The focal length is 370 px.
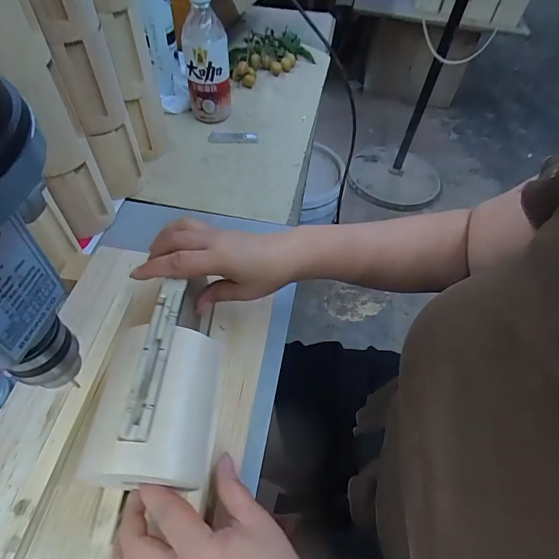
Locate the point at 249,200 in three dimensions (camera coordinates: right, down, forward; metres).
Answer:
(-0.043, -0.115, 0.537)

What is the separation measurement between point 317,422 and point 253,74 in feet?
2.06

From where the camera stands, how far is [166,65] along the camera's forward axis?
616mm

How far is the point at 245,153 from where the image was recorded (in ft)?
1.91

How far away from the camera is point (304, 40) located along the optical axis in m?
0.78

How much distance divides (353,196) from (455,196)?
0.51 meters

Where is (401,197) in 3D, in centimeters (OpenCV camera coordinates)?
(51.0, -34.2, 154.3)

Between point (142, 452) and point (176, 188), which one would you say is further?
point (176, 188)

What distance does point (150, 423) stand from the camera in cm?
23.1

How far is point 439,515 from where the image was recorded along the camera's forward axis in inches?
7.16

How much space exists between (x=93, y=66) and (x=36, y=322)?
35.5 centimetres

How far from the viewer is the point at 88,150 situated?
0.42 metres

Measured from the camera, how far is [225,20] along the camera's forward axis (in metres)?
0.71

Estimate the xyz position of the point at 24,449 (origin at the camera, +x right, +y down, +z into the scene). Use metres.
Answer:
(-0.204, 0.136, 0.296)

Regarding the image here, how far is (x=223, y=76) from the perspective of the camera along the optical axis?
0.57 m

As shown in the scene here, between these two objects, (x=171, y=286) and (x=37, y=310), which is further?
(x=171, y=286)

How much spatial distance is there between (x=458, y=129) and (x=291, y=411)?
2.08m

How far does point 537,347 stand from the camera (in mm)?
168

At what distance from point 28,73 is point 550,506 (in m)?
0.46

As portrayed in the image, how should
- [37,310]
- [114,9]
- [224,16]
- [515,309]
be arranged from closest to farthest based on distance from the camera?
[37,310] → [515,309] → [114,9] → [224,16]

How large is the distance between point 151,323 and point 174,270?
45 millimetres

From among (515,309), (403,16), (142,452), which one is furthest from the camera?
(403,16)

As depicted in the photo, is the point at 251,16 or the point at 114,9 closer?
the point at 114,9
